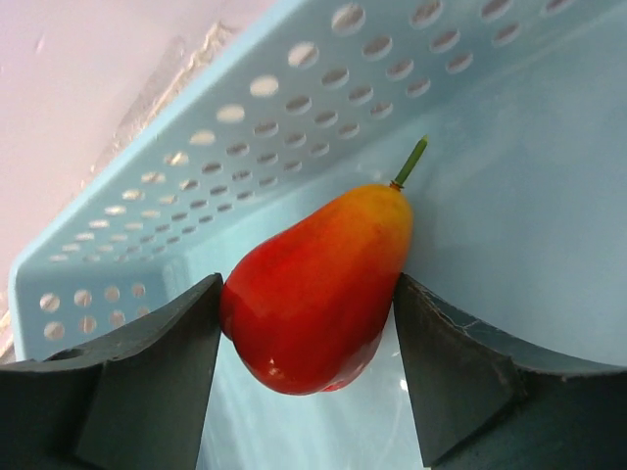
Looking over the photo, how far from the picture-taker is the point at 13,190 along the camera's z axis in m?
0.249

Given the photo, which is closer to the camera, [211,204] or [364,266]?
[364,266]

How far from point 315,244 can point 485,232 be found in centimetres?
6.1

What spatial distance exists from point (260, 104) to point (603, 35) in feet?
0.341

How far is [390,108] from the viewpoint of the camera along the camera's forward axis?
0.426 feet

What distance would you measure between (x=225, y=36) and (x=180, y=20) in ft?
0.080

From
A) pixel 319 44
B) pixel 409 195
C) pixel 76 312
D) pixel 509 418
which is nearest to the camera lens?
pixel 509 418

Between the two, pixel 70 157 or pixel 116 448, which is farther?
pixel 70 157

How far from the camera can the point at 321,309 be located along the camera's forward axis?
118 millimetres

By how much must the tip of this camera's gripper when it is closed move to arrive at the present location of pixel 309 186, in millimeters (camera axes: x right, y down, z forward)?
(0, -40, 26)

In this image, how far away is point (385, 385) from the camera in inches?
6.20

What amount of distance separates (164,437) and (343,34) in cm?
10.3

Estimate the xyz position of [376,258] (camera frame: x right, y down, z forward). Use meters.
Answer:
(0.021, 0.007, 0.129)

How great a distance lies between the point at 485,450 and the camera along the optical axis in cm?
7.3

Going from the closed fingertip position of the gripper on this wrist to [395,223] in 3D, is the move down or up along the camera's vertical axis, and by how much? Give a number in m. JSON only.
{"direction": "up", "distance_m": 0.021}

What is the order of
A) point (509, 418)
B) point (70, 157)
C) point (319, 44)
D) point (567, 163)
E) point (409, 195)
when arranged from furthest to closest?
1. point (70, 157)
2. point (409, 195)
3. point (567, 163)
4. point (319, 44)
5. point (509, 418)

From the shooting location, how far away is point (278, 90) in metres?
0.106

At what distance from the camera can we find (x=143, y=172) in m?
0.131

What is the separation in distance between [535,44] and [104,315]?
230 millimetres

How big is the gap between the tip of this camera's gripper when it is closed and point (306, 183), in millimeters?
48

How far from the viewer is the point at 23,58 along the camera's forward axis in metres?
0.179

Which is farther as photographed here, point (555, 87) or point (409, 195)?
point (409, 195)

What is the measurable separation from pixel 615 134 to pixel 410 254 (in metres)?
0.074

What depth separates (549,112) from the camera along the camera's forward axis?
4.84 inches

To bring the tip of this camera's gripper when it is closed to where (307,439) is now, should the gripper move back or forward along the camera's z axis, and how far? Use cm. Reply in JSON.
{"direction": "forward", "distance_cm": 3.2}

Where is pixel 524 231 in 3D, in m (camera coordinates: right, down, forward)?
(0.071, -0.002, 0.128)

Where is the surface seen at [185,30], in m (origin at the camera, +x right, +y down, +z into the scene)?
(-0.067, -0.108, 0.200)
